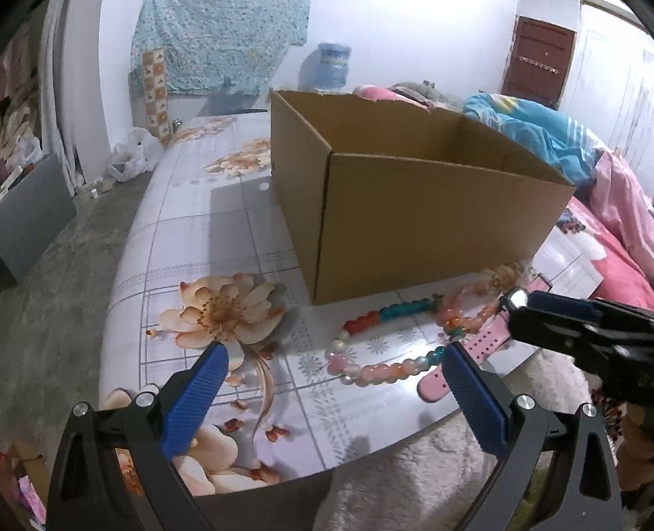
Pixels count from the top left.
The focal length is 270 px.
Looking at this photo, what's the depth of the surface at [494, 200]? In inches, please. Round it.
6
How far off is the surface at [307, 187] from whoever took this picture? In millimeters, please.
152
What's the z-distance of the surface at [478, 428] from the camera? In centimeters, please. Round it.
6
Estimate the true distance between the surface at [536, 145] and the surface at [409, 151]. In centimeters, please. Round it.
51
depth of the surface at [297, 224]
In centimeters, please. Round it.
20
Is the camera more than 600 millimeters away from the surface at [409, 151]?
no
